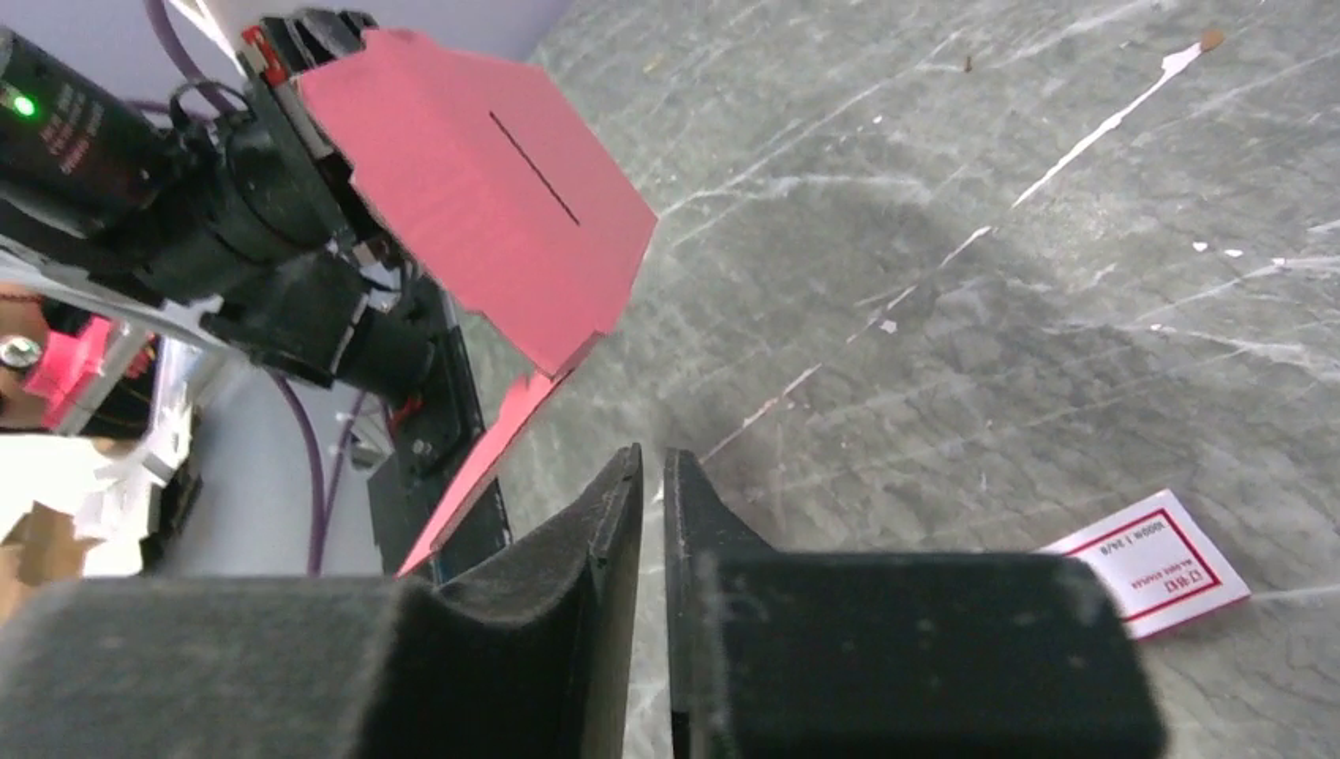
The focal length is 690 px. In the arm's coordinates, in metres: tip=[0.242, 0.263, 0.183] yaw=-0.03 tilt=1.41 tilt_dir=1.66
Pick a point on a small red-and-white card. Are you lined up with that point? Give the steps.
Small red-and-white card: pixel (1146, 549)
Going straight down, the gripper lands at: (926, 592)
Error right in the picture ~ 0.078 m
Error up in the picture ~ 0.001 m
Picture right, in the arm's axes = (cos(yaw), sin(yaw)) = (cos(-0.03), sin(-0.03)) = (1.000, -0.030)
Picture up, in the arm's axes = (-sin(yaw), cos(yaw)) = (0.030, 1.000)
Move = error right * picture right + error up * picture up = 0.078 * (1.000, -0.030) + 0.001 * (0.030, 1.000) = (0.078, -0.001) m
Target = tip + move = (0.242, 0.263) + (0.078, -0.001) = (0.320, 0.262) m
Length of the move = sqrt(0.078**2 + (-0.001)**2) = 0.078 m
Lined up (within 0.02 m)? 0.078 >= 0.02, so no
